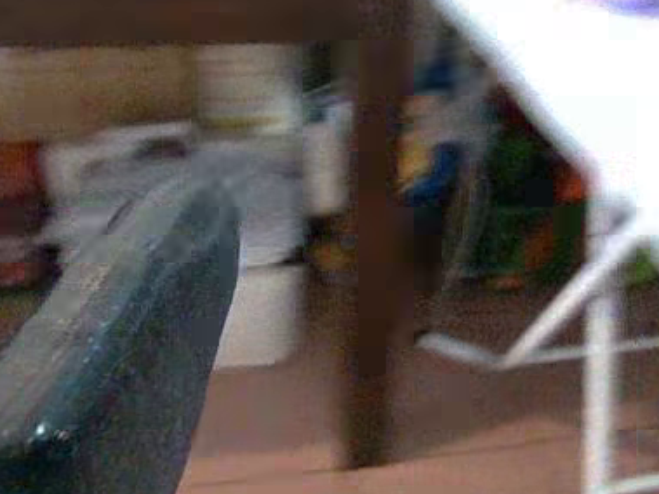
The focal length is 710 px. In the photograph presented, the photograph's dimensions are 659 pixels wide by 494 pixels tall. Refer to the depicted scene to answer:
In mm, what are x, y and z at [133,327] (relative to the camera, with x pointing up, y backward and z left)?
(-7, -69, 18)

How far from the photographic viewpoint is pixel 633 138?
0.294 m

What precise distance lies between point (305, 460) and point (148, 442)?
96.4 centimetres

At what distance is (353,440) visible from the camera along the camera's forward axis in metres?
0.946

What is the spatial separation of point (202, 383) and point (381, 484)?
925 mm

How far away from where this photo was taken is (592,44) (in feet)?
1.128

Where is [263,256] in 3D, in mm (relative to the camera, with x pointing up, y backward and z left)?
(-12, -984, 86)

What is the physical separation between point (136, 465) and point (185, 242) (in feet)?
0.075

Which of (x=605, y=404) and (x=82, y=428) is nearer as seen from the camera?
(x=82, y=428)

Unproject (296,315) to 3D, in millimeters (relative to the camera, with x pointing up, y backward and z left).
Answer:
(-102, -1093, 46)

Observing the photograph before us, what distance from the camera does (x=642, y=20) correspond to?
37.6 centimetres

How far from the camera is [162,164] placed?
1.101 m

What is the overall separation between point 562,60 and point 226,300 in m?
0.313

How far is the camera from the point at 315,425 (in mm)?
1048

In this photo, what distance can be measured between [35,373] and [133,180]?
104.3 cm

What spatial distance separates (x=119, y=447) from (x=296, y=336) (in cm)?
107.2

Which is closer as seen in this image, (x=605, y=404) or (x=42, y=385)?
(x=42, y=385)

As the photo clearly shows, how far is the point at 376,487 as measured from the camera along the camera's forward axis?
96.0 cm

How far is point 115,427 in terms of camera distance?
6.7cm

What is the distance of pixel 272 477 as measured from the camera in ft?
3.220
